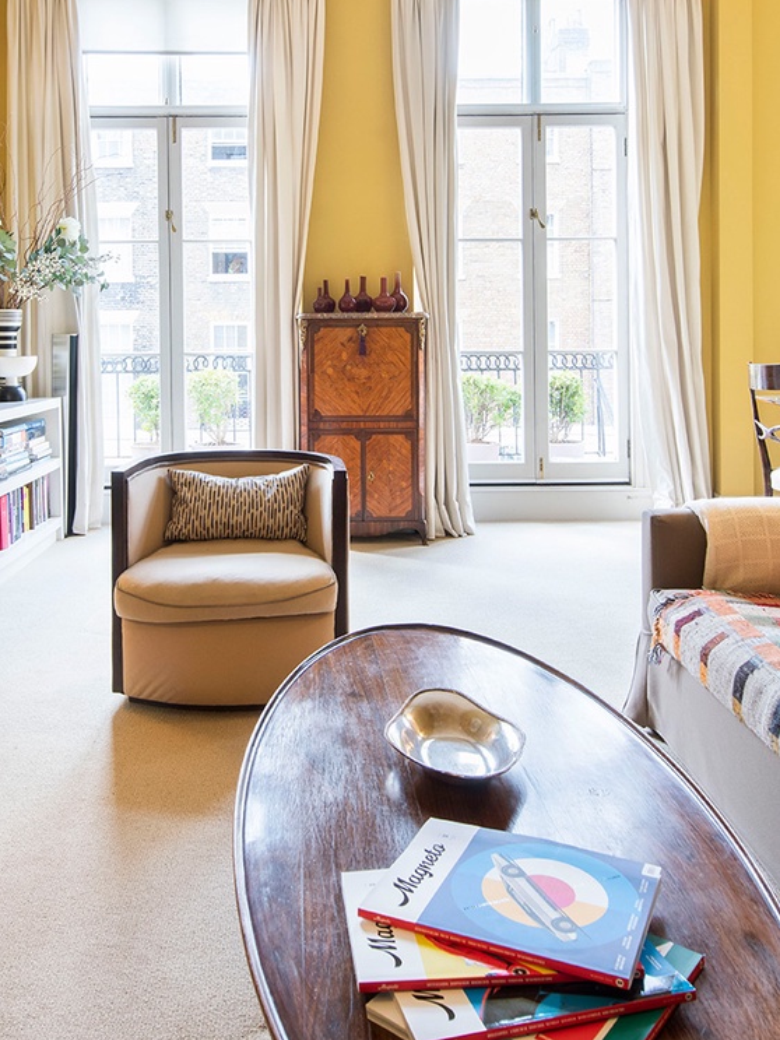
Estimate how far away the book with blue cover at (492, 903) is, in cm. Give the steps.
Opposite edges: (393, 863), (648, 929)
True span ≈ 29.0 cm
Span in pixels = √((648 - 393)² + (929 - 863)²) = 263 px
Focal length ≈ 980 px
Depth = focal length × true span / span in pixels = 980 × 29.0 / 263 = 108.1 cm
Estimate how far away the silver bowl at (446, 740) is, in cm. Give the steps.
Opposite edges: (403, 705), (510, 768)
True span ≈ 19.2 cm
Span in pixels = √((510 - 403)² + (768 - 705)²) = 124 px
Depth = focal length × true span / span in pixels = 980 × 19.2 / 124 = 151.7 cm
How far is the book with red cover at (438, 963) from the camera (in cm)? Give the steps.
Opposite edges: (356, 985), (559, 974)
True span ≈ 20.5 cm
Span in pixels = √((559 - 356)² + (985 - 974)²) = 203 px
Depth = focal length × true span / span in pixels = 980 × 20.5 / 203 = 99.0 cm
